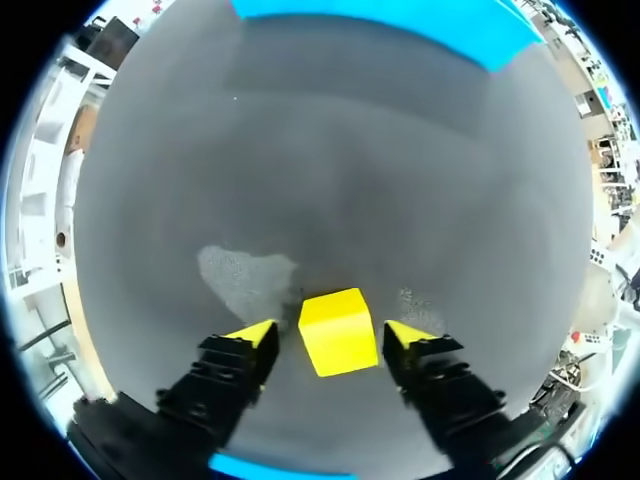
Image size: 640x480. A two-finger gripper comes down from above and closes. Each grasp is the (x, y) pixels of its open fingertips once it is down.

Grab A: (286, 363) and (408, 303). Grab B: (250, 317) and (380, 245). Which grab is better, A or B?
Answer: A

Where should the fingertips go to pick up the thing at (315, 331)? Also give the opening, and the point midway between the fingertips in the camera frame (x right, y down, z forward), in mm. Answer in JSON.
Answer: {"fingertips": [[291, 333], [385, 310]], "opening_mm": 53, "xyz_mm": [4, 42, 106]}

